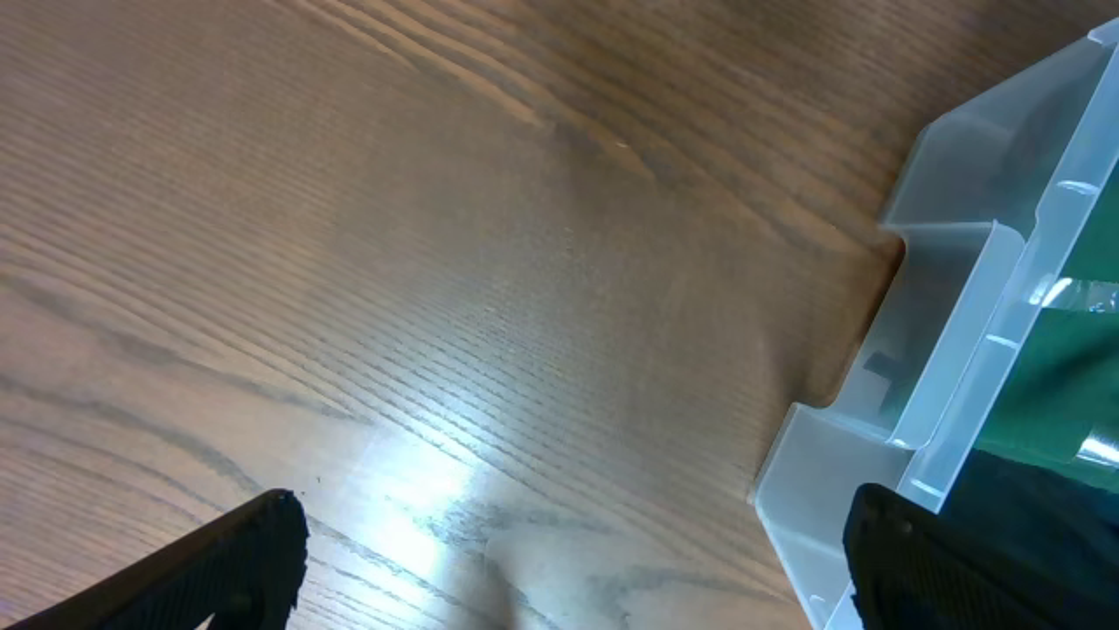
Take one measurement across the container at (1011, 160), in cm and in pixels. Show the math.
Physical size ≈ 23.9 cm
Edges: (796, 593), (1068, 48)
Apparent size = √((1068 - 796)² + (593 - 48)²) = 609 px
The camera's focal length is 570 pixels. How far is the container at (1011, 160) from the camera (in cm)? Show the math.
Depth = focal length × physical size / apparent size = 570 × 23.9 / 609 = 22.4 cm
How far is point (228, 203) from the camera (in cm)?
29.5
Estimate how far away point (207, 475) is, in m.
0.309
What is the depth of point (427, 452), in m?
0.310
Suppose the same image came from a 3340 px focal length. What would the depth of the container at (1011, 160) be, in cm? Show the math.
Depth = focal length × physical size / apparent size = 3340 × 23.9 / 609 = 131.1 cm
